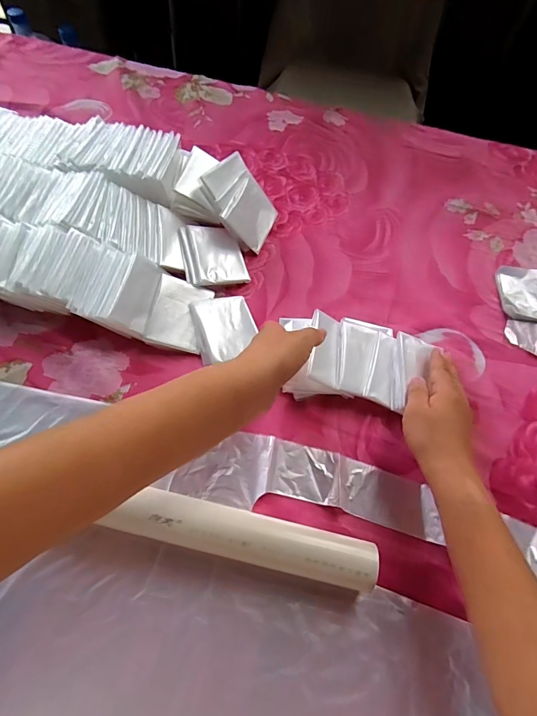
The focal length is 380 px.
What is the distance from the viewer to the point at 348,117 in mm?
648

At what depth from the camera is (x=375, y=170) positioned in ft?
1.951

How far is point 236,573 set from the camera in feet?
1.102

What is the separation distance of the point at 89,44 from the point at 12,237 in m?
1.351

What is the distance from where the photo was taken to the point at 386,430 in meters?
0.416

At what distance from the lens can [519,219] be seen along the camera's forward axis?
568 mm

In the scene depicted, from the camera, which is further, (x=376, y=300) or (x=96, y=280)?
(x=376, y=300)

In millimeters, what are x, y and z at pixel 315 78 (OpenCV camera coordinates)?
(121, -715, 983)

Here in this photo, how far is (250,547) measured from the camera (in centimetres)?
32.2

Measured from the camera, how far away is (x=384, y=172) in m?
0.593

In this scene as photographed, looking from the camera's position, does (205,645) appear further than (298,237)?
No

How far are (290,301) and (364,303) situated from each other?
0.303 ft

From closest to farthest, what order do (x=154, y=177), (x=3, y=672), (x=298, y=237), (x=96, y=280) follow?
1. (x=3, y=672)
2. (x=96, y=280)
3. (x=154, y=177)
4. (x=298, y=237)

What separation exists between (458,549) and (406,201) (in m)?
0.471

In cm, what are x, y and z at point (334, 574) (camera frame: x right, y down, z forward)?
(5.4, 17.8, 31.5)

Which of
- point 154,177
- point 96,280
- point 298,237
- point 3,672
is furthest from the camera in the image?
point 298,237

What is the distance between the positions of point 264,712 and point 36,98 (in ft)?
2.674

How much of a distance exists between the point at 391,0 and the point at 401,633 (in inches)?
53.10

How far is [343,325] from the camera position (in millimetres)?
438

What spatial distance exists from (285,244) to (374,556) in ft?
1.246

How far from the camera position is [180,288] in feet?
1.480

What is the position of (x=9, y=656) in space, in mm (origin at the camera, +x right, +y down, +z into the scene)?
(-206, 237, 305)

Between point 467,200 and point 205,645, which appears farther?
point 467,200
